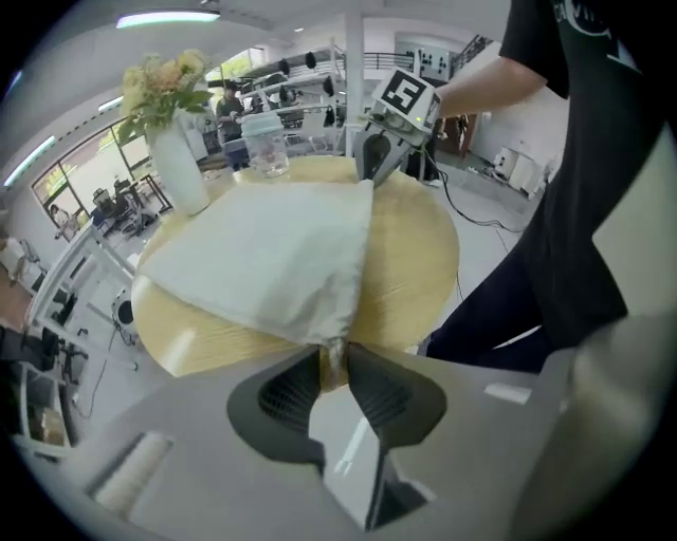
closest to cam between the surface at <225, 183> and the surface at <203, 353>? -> the surface at <203, 353>
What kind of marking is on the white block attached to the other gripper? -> A black and white square marker
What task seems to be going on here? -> Two grippers seem to be spreading out or folding a pale cloth item on a round table.
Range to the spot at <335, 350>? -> 10.5 cm
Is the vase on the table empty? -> No, there are flowers in it.
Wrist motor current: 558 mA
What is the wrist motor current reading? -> The wrist motor current is 558 mA.
